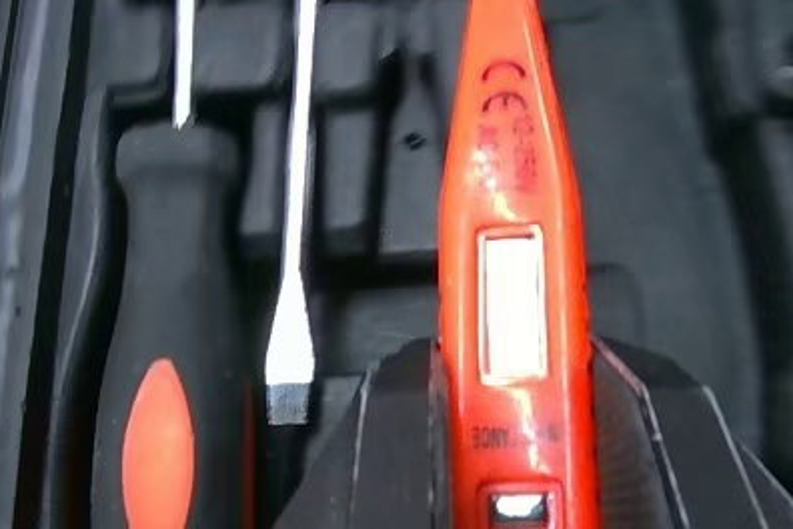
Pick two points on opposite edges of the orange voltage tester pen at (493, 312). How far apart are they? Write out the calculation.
True span ≈ 1.8 cm
Edge pixels: (442, 314), (588, 309)
Apparent span = √((588 − 442)² + (314 − 309)²) = 146 px
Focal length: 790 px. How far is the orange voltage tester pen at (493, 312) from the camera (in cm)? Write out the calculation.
Depth = focal length × true span / apparent span = 790 × 1.8 / 146 = 9.7 cm
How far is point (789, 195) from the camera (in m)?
0.13
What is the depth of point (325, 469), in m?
0.07
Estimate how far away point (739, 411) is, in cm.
13.3
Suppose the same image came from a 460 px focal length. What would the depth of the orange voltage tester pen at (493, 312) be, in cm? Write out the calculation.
Depth = focal length × true span / apparent span = 460 × 1.8 / 146 = 5.7 cm
